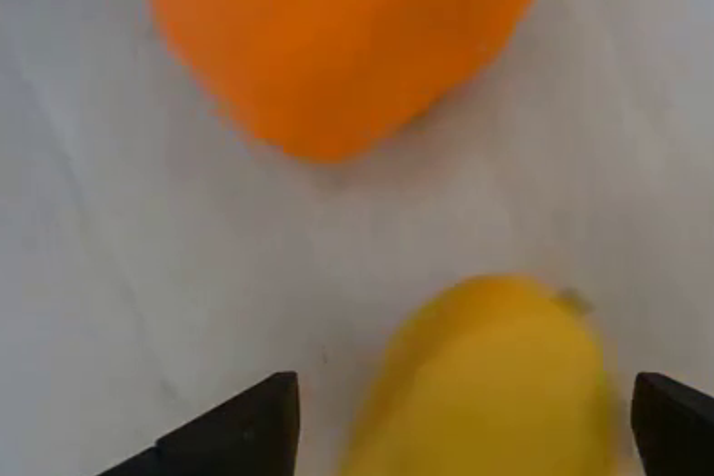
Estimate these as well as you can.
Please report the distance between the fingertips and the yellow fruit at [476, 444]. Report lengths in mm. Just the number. 9
